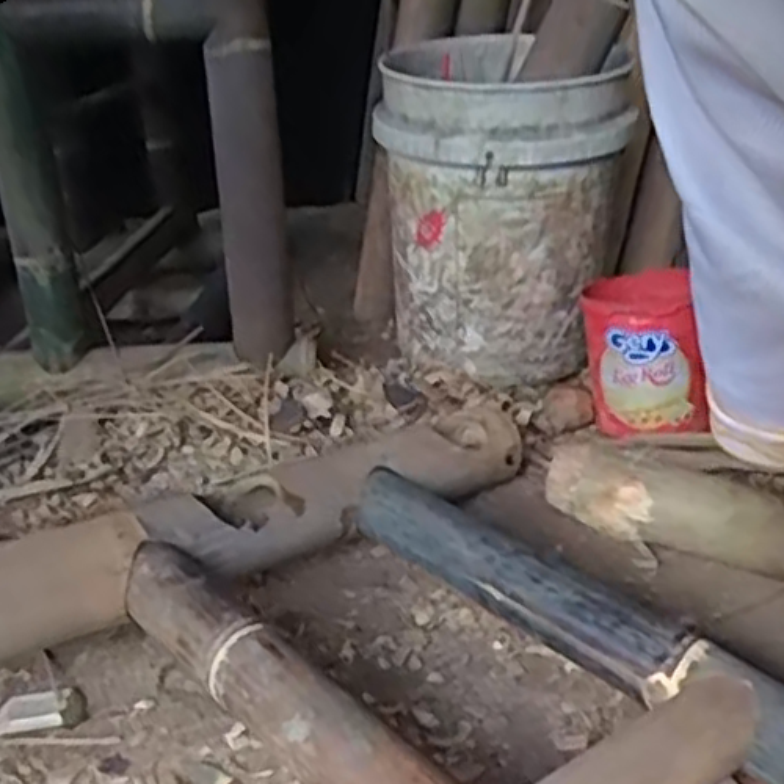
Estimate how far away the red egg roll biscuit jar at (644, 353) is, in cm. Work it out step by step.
Edges: (633, 273), (654, 434)
Actual span ≈ 17.6 cm
Span in the image = √((654 - 633)² + (434 - 273)²) = 162 px
Focal length ≈ 970 px
Depth = focal length · actual span / span in the image = 970 · 17.6 / 162 = 105.4 cm
